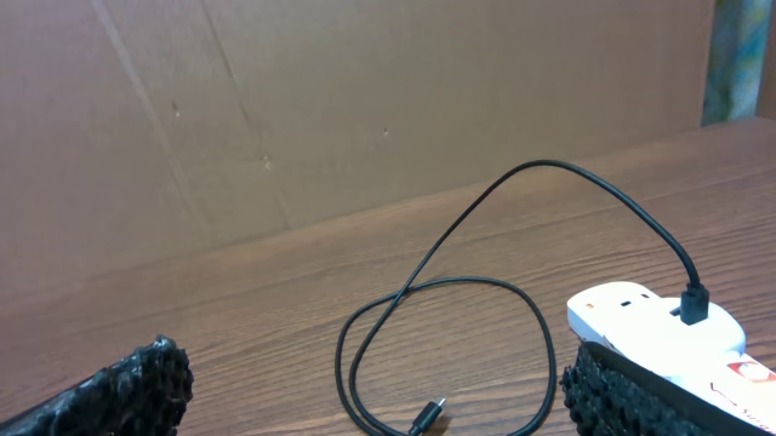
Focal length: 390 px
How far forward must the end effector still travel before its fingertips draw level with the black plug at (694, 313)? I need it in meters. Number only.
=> 0.115
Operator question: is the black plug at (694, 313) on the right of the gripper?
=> yep
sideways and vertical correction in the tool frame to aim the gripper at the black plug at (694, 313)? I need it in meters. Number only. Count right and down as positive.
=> (0.182, 0.076)
